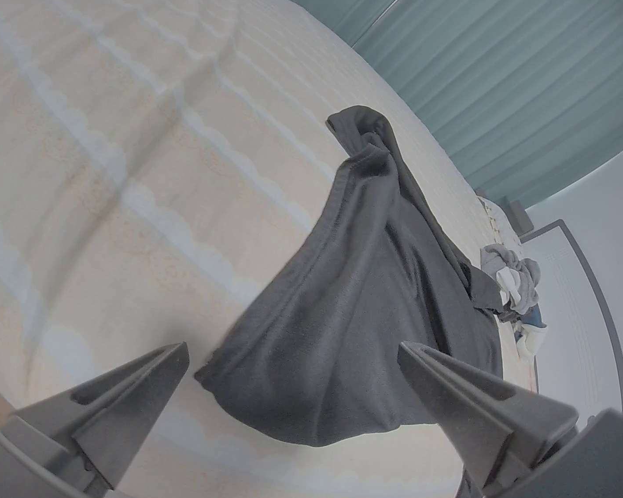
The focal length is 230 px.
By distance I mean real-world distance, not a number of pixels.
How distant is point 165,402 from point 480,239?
2.872 ft

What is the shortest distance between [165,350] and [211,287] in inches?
1.63

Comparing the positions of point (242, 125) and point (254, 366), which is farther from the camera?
point (242, 125)

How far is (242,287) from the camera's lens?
122 millimetres

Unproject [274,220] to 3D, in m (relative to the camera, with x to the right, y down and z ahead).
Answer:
(-0.026, -0.020, 0.154)

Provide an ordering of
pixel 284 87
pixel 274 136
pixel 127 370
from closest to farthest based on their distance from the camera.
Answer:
pixel 127 370
pixel 274 136
pixel 284 87

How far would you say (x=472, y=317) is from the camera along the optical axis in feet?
1.07

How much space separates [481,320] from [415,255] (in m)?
0.23

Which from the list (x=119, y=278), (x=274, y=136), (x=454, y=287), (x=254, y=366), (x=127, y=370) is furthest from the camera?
(x=454, y=287)

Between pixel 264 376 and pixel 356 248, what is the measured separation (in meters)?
0.12

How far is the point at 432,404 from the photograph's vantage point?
68 millimetres

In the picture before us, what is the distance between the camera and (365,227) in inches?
8.24

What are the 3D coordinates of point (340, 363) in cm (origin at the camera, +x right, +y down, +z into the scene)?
(2.0, 7.5, 14.2)

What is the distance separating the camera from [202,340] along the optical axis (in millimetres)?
98

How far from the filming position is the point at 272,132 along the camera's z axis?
19.2 centimetres

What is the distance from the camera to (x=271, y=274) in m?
0.14

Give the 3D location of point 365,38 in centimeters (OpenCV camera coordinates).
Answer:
(37.0, -130.5, 107.9)

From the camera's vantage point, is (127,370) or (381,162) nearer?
(127,370)

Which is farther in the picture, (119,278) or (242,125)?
(242,125)

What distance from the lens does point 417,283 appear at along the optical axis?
0.818 feet

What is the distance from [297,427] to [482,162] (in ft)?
6.13

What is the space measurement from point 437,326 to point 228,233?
0.809 feet

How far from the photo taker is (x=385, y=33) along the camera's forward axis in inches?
40.38
